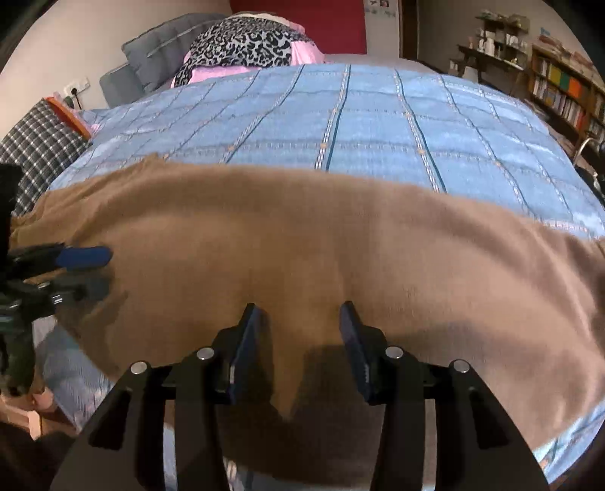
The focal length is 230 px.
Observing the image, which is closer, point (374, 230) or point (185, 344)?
point (185, 344)

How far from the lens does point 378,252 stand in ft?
0.456

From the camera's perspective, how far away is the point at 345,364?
0.356ft

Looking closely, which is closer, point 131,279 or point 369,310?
point 369,310

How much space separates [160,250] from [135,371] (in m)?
0.125

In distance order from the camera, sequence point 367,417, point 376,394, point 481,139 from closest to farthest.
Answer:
point 376,394 → point 367,417 → point 481,139

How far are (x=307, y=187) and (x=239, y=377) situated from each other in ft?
0.450

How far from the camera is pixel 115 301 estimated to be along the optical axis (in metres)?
0.146

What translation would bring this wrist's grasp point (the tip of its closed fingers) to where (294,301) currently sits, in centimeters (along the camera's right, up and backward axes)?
(-0.3, 0.7, -0.2)

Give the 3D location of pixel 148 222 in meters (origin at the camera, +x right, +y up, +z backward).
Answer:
(-0.142, 0.027, -0.186)

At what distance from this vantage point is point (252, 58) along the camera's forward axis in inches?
30.30

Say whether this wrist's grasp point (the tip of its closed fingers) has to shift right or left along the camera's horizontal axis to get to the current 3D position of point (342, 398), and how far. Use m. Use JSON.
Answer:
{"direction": "right", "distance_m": 0.021}

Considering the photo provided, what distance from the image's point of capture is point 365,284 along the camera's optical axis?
130mm

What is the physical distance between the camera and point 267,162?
273 millimetres

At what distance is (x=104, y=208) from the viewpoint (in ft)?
0.645

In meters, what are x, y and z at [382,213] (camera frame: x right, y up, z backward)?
(0.057, 0.025, -0.151)

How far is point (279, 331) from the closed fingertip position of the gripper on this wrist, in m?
0.016

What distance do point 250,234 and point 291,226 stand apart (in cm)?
3.0

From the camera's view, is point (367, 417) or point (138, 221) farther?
point (138, 221)

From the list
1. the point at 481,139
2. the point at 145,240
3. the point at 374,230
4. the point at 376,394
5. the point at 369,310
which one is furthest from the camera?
the point at 481,139

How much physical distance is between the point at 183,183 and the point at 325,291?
15.8cm

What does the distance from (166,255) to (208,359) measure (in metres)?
0.120

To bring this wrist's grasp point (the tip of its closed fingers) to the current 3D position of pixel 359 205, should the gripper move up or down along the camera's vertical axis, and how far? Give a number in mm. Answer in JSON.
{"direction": "up", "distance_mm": 68}

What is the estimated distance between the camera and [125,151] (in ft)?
1.283

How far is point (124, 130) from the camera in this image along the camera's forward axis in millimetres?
492

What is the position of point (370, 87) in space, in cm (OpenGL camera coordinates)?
(16.8, 38.2, -42.8)

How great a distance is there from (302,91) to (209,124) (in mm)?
230
